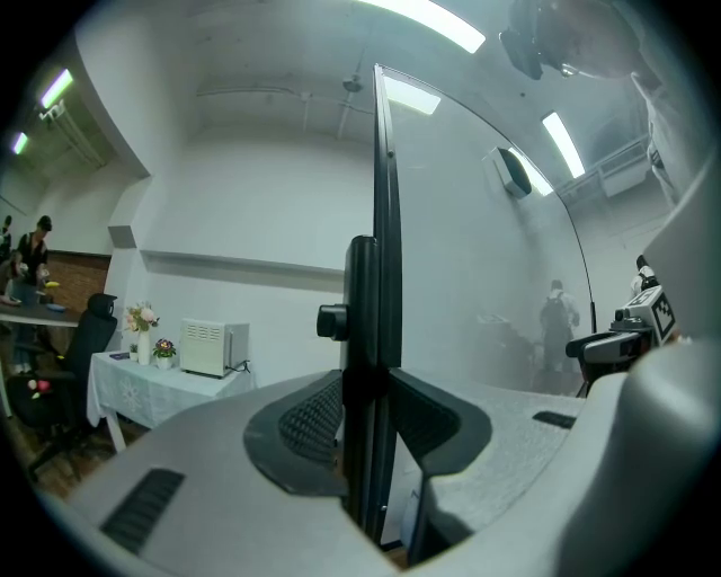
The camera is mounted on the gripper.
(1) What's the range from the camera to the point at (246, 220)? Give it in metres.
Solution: Somewhere near 1.158 m.
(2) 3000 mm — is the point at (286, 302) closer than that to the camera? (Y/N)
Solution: Y.
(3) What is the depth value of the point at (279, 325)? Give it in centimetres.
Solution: It's 117.6 cm away.
